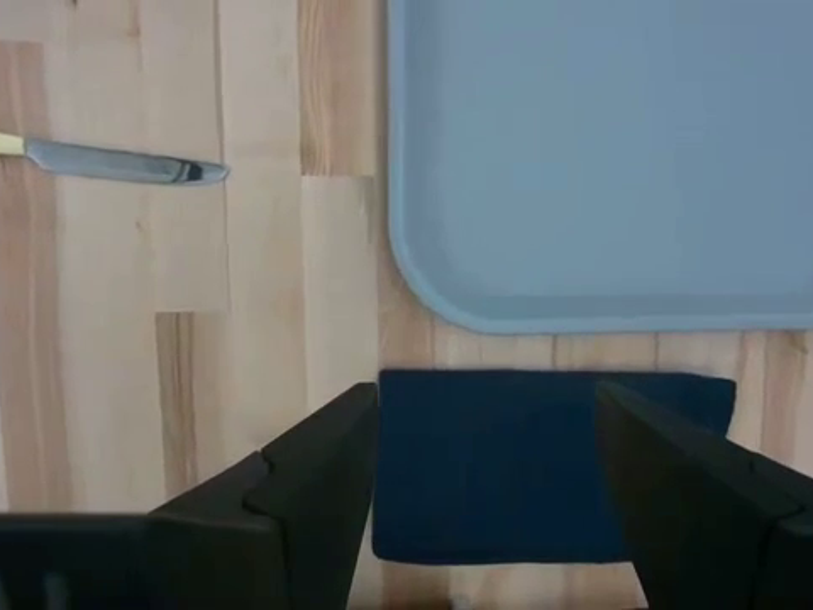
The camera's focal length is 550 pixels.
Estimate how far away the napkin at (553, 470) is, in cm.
35.9
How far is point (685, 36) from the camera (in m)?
0.343
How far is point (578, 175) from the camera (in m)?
0.344
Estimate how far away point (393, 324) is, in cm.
34.0
